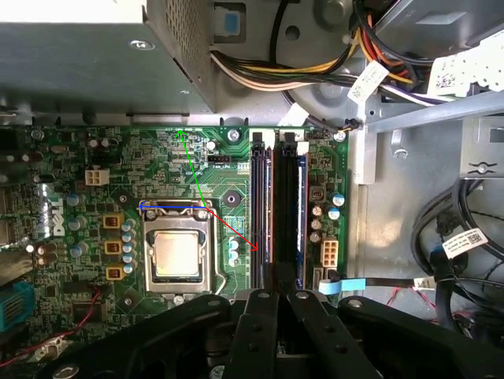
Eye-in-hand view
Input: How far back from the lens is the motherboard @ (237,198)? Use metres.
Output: 0.215 m
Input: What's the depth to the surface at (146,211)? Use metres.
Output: 0.215 m
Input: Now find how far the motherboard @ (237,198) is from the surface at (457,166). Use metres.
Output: 0.170 m
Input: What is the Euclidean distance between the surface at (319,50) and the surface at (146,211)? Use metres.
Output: 0.163 m
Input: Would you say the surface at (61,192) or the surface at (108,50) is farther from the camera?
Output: The surface at (61,192)
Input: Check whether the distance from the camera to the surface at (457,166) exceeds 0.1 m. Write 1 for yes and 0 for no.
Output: 1
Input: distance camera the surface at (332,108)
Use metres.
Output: 0.221 m
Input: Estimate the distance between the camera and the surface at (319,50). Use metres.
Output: 0.215 m
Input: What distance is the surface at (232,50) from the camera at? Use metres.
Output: 0.213 m
